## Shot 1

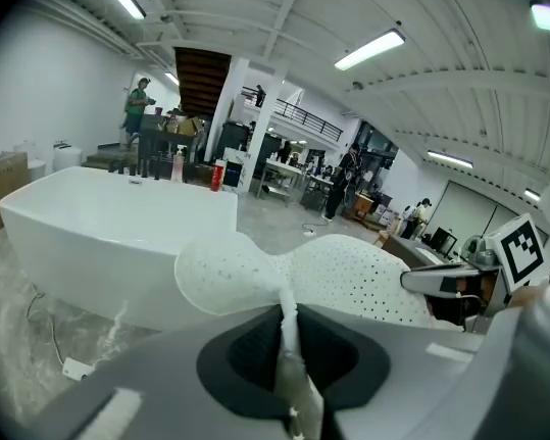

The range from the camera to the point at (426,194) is 3.42 m.
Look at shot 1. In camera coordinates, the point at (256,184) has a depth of 3.48 m.
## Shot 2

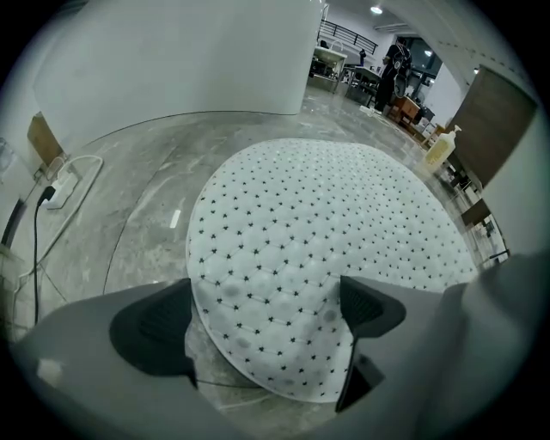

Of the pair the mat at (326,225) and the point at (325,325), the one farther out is the mat at (326,225).
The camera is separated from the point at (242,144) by 0.21 m.
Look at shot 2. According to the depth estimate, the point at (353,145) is 0.26 m from the camera.
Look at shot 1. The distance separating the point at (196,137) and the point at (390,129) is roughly 4.63 m.
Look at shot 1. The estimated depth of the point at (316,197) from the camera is 3.91 m.
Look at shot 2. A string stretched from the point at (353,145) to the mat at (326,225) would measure 0.27 m.
